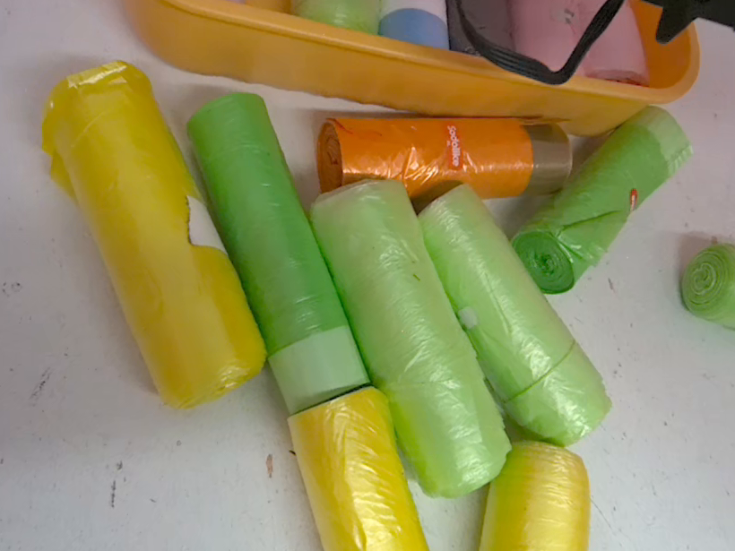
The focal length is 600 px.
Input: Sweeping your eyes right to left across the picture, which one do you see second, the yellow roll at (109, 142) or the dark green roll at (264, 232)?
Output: The yellow roll.
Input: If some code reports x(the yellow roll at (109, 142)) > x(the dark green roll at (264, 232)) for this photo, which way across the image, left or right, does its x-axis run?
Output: Left.
